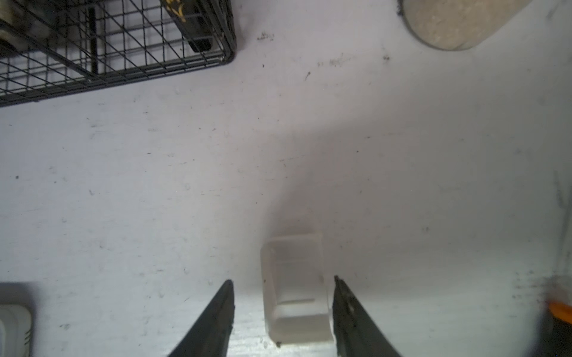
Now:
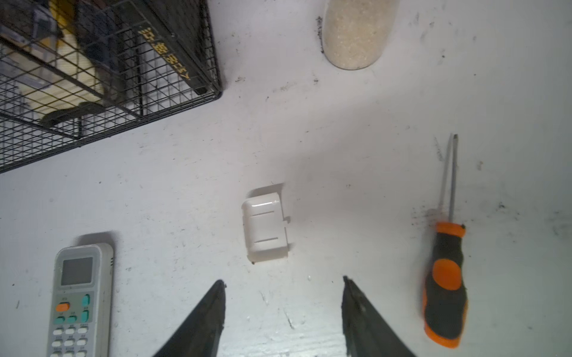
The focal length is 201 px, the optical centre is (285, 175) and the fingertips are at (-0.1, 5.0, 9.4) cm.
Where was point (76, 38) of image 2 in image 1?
out of view
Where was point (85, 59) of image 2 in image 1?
out of view
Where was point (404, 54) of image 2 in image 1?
[521, 38]
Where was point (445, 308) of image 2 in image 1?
out of view
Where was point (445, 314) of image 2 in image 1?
out of view
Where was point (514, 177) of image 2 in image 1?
out of view
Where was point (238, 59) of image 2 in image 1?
[263, 2]
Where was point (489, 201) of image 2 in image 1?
out of view
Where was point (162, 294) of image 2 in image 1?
out of view
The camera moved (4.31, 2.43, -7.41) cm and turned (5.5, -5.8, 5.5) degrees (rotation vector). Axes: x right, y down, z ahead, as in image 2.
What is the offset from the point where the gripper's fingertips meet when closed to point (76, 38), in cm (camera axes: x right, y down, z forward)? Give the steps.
Same point in image 1: out of view, so can't triangulate
Depth ≈ 17.6 cm
Right of the camera ≈ -18.4 cm
Down from the camera ≈ -11.3 cm
Offset = (right, down, depth) - fingertips = (-18.4, -11.3, 17.6) - (-0.1, 5.0, 9.4) = (-18.3, -16.3, 8.2) cm
Between the fingers? no
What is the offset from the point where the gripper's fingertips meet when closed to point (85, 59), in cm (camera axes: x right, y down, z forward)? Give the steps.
Same point in image 1: out of view, so can't triangulate
Depth ≈ 18.3 cm
Right of the camera ≈ -18.3 cm
Down from the camera ≈ -10.0 cm
Offset = (right, down, depth) - fingertips = (-18.3, -10.0, 18.3) - (-0.1, 5.0, 9.4) = (-18.2, -15.0, 8.9) cm
Between the fingers? no
